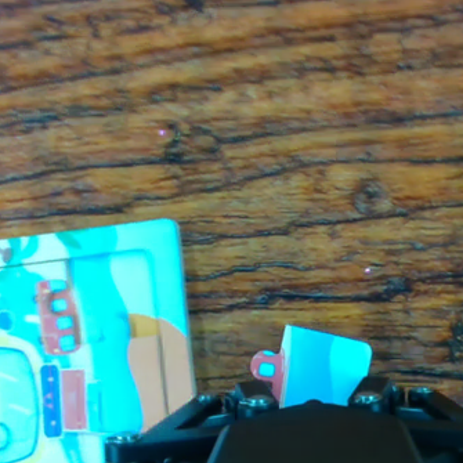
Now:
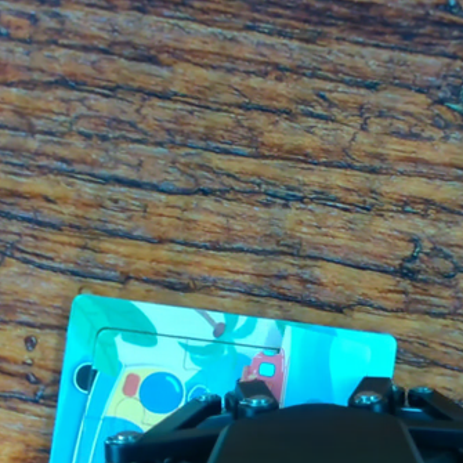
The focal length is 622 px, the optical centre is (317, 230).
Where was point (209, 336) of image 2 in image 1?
[0, 263]
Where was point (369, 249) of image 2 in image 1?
[132, 145]
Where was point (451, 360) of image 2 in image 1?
[237, 228]
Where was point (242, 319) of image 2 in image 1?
[25, 240]
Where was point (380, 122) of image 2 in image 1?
[111, 26]
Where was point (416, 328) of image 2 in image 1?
[196, 207]
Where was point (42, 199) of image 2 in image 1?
out of view
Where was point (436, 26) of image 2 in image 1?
out of view
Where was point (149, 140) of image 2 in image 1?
out of view
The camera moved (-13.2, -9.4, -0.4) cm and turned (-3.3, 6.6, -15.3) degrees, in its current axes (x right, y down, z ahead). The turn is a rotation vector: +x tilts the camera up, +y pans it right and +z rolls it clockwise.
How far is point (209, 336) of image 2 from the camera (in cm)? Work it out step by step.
Match in image 1: (0, 263)
Lens distortion: small
Corrected for the turn = (0, 263) rotated by (3.3, -6.6, 15.3) degrees = (-89, 128)
Parallax in x = -89 - 209 = -298 px
Pixels from centre = -89 - 317 = -406 px
Depth = (focal length * move right - pixels from centre * move ahead) / parallax = (622 * (-13.2) - (-406) * (-0.4)) / (-298) = (-8210.4 - 162.4) / (-298) = -8372.8 / (-298) = 28.1 cm
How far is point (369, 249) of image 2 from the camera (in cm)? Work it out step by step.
Match in image 1: (132, 145)
Lens distortion: small
Corrected for the turn = (132, 145) rotated by (3.3, -6.6, 15.3) degrees = (85, 46)
Parallax in x = 85 - 369 = -284 px
Pixels from centre = 85 - 317 = -232 px
Depth = (focal length * move right - pixels from centre * move ahead) / parallax = (622 * (-13.2) - (-232) * (-0.4)) / (-284) = (-8210.4 - 92.8) / (-284) = -8303.2 / (-284) = 29.2 cm
